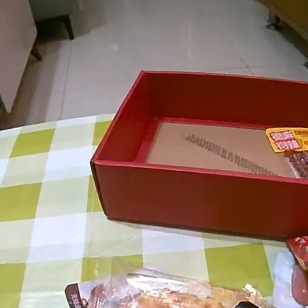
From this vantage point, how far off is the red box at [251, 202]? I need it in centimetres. approx. 29.9 centimetres
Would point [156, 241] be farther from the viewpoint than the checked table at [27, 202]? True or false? false
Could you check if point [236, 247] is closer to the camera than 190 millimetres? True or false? false
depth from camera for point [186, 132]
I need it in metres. approx. 0.454 metres
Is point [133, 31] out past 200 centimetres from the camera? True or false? false
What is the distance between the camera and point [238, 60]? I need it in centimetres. approx. 120.6 centimetres
